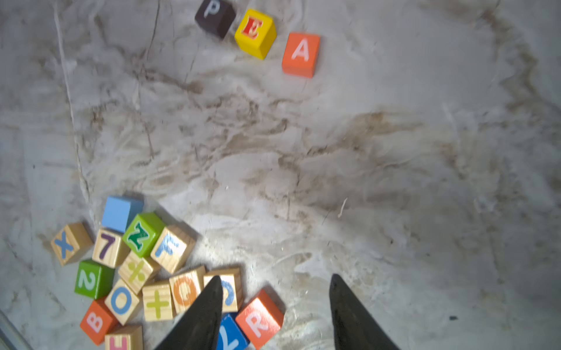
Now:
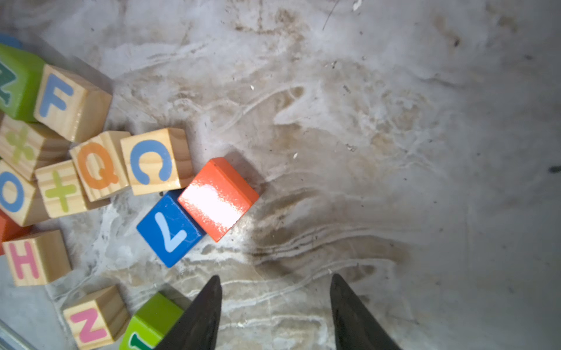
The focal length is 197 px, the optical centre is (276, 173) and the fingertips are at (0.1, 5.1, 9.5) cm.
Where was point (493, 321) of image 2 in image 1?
out of view
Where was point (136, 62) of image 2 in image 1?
[214, 224]
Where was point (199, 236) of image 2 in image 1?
[246, 344]
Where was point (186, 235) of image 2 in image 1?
[238, 343]
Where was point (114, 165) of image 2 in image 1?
[197, 291]
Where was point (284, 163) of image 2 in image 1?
[299, 296]
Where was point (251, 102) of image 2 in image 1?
[281, 257]
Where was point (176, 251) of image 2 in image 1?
out of view
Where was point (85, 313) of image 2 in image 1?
out of view
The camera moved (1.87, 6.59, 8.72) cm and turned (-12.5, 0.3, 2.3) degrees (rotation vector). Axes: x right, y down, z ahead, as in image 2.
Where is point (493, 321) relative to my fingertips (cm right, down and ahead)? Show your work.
Match in image 1: out of view, so can't triangulate
Estimated depth ≈ 9.7 cm
Right of the camera ≈ 10.8 cm
Down from the camera ≈ 6.8 cm
From the fingertips = (right, down, depth) - fingertips = (10.8, 6.8, 9.7) - (0.1, 5.1, 9.5) = (10.7, 1.7, 0.2) cm
Would the fingertips close on that exact spot? no
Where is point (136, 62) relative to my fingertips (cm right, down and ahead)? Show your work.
Match in image 1: (214, 224)
Lens distortion: small, but non-square pixels can throw off triangulation
Estimated depth ≈ 11.2 cm
Right of the camera ≈ -8.0 cm
Down from the camera ≈ -5.9 cm
From the fingertips = (right, down, depth) - fingertips = (-8.0, -5.9, 11.2) - (0.1, 5.1, 9.5) = (-8.1, -11.0, 1.7) cm
Would the fingertips close on that exact spot? no
